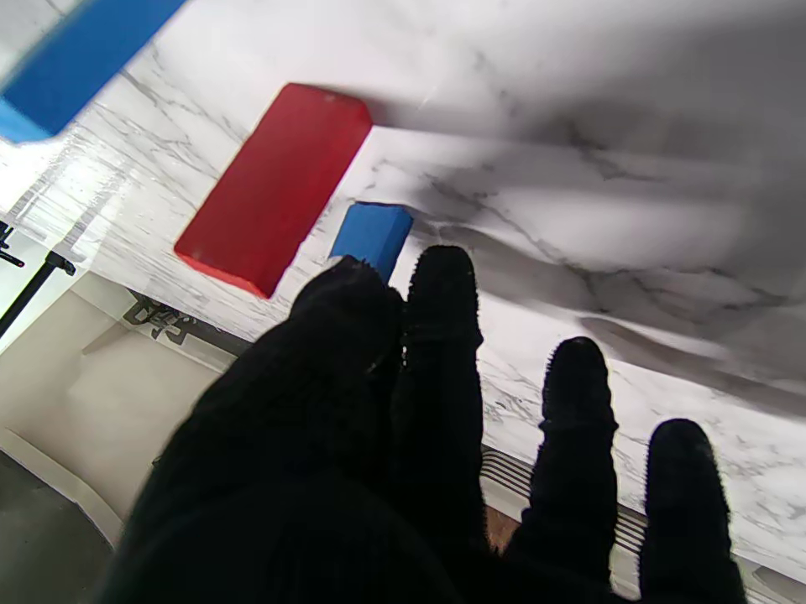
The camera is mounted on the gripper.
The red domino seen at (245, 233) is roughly 0.8 inches across.
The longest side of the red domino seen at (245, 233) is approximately 1.7 inches.
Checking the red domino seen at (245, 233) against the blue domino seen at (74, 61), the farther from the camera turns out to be the red domino.
